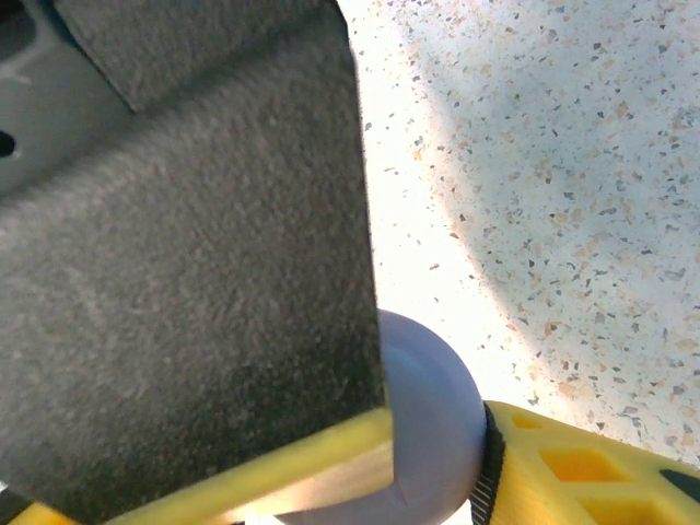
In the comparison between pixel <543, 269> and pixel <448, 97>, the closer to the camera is pixel <543, 269>.
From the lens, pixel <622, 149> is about 14.2 cm away.
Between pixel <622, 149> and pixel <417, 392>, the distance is 12.3 cm.
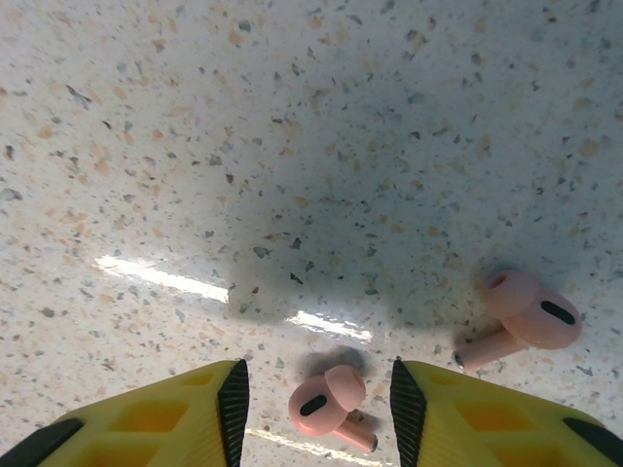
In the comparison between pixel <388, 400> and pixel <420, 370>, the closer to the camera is pixel <420, 370>.
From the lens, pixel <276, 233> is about 10.1 cm away.
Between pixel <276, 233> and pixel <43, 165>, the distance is 6.5 cm.
